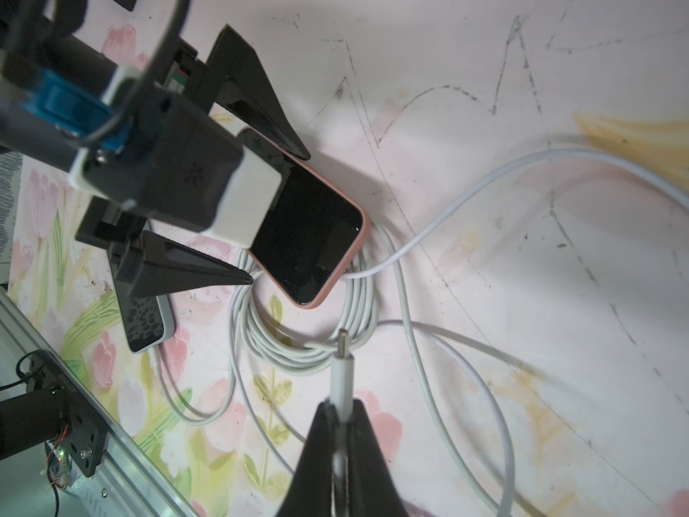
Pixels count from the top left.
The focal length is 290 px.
Which is farther away in this picture, point 297,401 or point 355,315?
Answer: point 297,401
In three-dimensional space, how far apart are point 460,172 and point 7,378 in m? Digits only.
Answer: 0.756
Say the depth of point 89,250. Answer in m. Digits only.
Answer: 0.370
From the viewpoint of this shot, is point 7,378 under 1 m away? Yes or no?
Answer: yes
For this image, is point 5,222 less than 0.9 m away from the camera? Yes or no?
Answer: yes
distance camera point 653,278
Answer in m. Digits only.
Answer: 0.147
Any idea how far point 5,222 is from point 653,278 in m? Digits only.
Answer: 0.847
What's the depth to point 460,172 in m? Digits only.
Answer: 0.181
